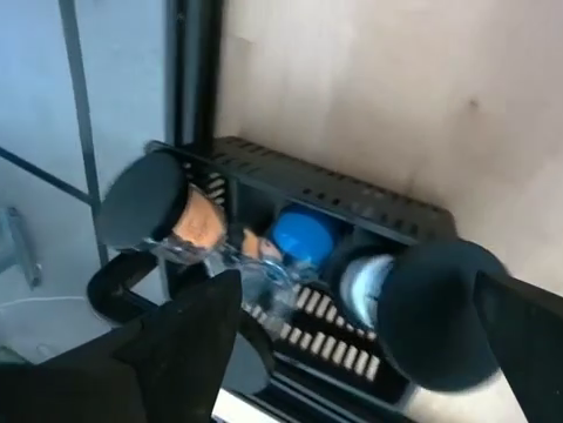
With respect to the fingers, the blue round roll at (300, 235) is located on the left.
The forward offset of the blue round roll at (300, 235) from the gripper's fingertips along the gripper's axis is 66 mm.
